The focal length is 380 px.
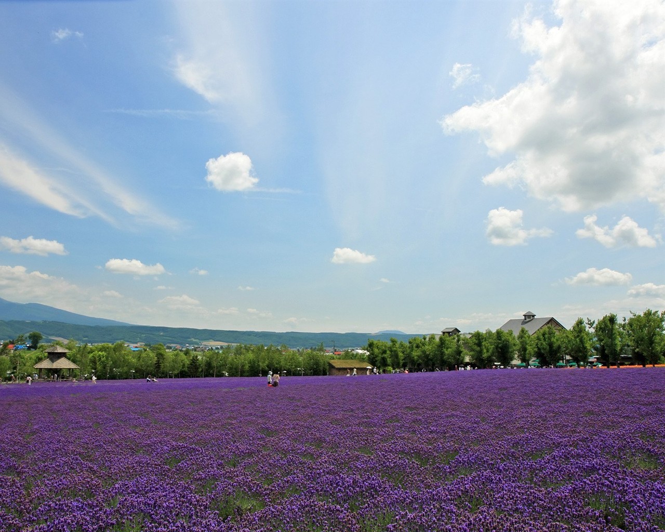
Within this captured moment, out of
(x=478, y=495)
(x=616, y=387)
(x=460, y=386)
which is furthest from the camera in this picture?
(x=460, y=386)

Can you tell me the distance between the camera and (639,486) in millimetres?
4910

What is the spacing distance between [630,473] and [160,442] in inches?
366

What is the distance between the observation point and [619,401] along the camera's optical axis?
12055mm

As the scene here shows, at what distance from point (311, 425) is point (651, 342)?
4643 centimetres

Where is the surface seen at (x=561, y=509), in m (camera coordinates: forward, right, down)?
(4.51, 2.70, 2.86)

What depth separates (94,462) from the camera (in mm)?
7621

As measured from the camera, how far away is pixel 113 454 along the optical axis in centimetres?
818

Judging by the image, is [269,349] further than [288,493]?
Yes

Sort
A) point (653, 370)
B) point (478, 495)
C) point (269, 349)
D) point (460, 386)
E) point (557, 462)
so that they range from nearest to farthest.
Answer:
1. point (478, 495)
2. point (557, 462)
3. point (460, 386)
4. point (653, 370)
5. point (269, 349)

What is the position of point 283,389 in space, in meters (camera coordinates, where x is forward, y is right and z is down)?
(25.42, -3.25, 8.21)

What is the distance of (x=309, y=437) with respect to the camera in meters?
9.44

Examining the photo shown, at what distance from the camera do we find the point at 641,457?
6.57 metres

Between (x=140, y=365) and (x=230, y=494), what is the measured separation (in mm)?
69466

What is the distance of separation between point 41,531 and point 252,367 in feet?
236

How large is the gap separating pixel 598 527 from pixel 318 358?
250 ft

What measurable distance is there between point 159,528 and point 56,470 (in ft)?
13.5

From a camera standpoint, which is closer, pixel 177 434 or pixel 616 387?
pixel 177 434

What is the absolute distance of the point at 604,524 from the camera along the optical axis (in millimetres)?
4121

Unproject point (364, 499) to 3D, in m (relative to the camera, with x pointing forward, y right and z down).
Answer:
(5.29, 0.45, 3.22)

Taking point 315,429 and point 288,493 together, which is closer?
point 288,493

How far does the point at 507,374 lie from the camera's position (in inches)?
1116

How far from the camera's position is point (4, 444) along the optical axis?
9508 mm
